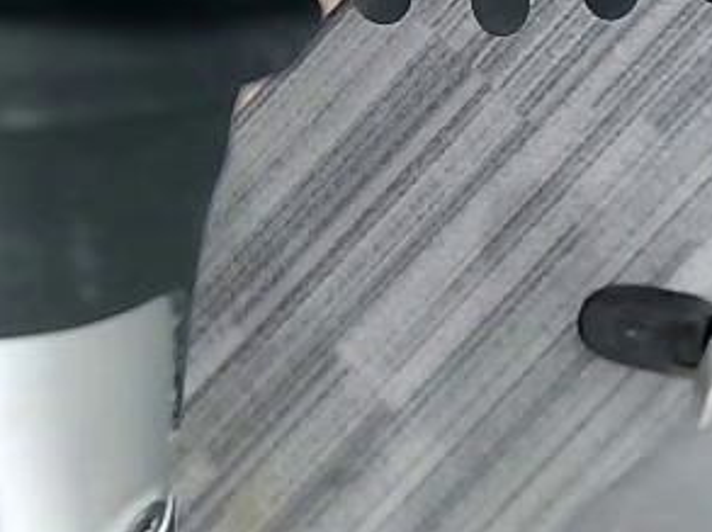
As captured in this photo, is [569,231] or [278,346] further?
[278,346]

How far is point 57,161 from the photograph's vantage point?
58 millimetres

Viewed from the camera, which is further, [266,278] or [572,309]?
[266,278]

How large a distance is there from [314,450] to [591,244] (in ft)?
0.96

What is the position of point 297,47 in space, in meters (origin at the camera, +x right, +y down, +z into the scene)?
(-0.006, -0.021, 0.073)

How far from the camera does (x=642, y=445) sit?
599 mm

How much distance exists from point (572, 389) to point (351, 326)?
0.19m

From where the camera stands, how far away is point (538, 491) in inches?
24.62

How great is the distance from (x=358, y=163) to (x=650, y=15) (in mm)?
276

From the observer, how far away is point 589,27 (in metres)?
0.60

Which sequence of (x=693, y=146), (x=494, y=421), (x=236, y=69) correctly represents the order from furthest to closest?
(x=494, y=421)
(x=693, y=146)
(x=236, y=69)

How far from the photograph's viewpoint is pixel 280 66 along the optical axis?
2.91 inches

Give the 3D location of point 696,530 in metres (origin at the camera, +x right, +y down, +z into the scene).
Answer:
(0.086, 0.067, 0.193)

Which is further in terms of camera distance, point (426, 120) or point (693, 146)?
point (426, 120)

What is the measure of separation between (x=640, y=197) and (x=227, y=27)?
584 millimetres

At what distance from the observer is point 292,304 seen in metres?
0.69

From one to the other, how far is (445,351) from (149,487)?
561 millimetres

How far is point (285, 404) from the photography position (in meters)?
0.69

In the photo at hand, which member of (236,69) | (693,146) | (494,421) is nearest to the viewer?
(236,69)

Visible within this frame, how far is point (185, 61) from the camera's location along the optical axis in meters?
0.06

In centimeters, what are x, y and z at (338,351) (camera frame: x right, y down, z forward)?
(-1.3, 7.1, 67.4)

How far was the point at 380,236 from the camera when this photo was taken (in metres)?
0.66

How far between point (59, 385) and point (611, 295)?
0.56 m
